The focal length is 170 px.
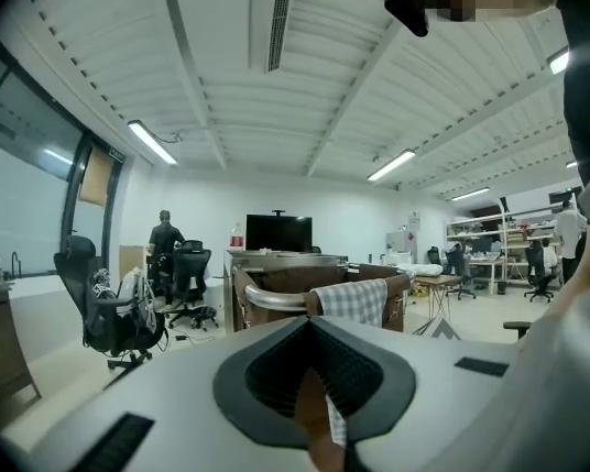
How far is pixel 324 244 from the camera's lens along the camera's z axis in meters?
3.48

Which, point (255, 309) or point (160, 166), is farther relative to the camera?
point (160, 166)

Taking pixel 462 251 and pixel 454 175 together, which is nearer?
pixel 462 251

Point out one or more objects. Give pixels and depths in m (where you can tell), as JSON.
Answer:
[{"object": "rail", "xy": [273, 299], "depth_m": 0.219}, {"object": "person", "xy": [165, 241]}, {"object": "cloth", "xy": [353, 303], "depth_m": 0.229}]

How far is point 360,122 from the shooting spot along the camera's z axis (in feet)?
6.56

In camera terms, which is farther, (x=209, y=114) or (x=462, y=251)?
(x=462, y=251)

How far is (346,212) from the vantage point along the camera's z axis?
142.70 inches

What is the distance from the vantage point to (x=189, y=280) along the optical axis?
1918 mm

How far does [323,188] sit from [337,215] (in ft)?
2.22

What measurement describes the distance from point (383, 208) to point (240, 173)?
3.48 m

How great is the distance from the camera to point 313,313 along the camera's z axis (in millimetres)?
210

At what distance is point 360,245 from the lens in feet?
11.90

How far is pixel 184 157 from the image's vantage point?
293.0cm

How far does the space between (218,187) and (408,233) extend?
4.25 m

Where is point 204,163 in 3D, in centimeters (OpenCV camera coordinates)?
(-194.9, -152.3, 316.0)

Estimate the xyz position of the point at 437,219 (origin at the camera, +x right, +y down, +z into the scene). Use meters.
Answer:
(4.206, -0.471, 3.911)

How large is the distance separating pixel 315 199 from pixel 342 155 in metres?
1.09

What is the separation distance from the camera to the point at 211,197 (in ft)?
10.37
